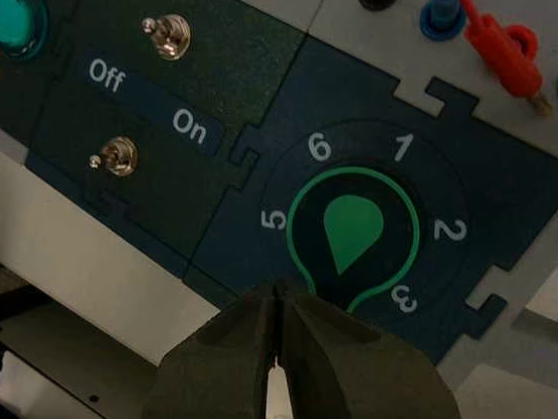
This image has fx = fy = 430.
which is deeper the spot at pixel (277, 307) or the spot at pixel (62, 327)
Between the spot at pixel (277, 307) and the spot at pixel (62, 327), the object deeper in the scene is the spot at pixel (62, 327).
Estimate depth: the knob at pixel (352, 231). Answer in cm.
By my estimate, the knob at pixel (352, 231) is 13.4 cm from the camera.
As seen in the photo, which lies farther from the camera: the spot at pixel (308, 300) or the spot at pixel (122, 211)?
Comparing how far the spot at pixel (308, 300) and the spot at pixel (122, 211) are from the camera, the farther is the spot at pixel (122, 211).
Pick the farther one: the spot at pixel (181, 131) or the spot at pixel (531, 125).
Of the spot at pixel (181, 131) and the spot at pixel (531, 125), the more distant from the viewpoint is the spot at pixel (181, 131).
